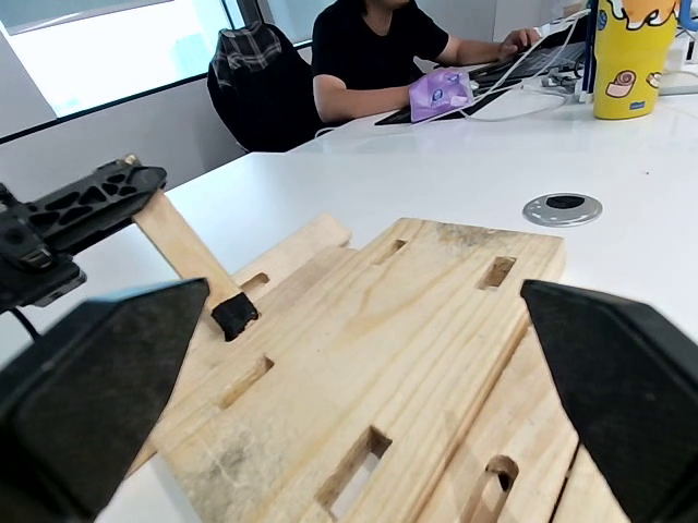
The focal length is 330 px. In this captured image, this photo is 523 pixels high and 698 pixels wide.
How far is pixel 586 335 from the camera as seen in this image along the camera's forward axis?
0.218 ft

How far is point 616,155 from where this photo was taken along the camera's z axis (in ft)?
1.137

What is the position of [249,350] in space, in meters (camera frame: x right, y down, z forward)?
(-0.065, 0.045, 0.207)

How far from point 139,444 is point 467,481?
10.9cm

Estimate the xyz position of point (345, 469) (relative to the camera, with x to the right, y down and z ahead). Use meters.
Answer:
(-0.003, 0.079, 0.138)

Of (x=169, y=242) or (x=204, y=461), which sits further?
(x=169, y=242)

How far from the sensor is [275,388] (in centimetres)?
17.6

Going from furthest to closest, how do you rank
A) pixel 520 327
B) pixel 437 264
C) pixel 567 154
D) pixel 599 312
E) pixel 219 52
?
pixel 219 52
pixel 567 154
pixel 437 264
pixel 520 327
pixel 599 312

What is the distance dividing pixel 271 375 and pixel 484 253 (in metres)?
0.160

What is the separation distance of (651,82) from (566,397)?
52.6 centimetres

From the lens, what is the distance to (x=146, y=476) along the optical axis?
0.185 metres

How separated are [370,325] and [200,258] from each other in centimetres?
12.3

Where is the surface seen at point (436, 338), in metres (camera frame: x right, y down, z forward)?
(0.045, 0.032, 0.176)

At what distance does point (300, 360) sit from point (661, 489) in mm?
159

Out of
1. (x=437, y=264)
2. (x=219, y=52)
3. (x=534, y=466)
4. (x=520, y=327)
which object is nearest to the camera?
(x=534, y=466)

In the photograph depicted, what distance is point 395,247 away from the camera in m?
0.273

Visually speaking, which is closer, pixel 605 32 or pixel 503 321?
pixel 503 321

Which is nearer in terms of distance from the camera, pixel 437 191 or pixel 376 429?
pixel 376 429

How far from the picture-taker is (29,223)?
17.6 centimetres

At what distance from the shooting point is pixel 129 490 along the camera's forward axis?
181 millimetres

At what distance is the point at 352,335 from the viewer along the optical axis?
0.195 meters

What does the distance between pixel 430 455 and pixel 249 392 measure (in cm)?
9.9

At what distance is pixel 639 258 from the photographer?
0.718 feet
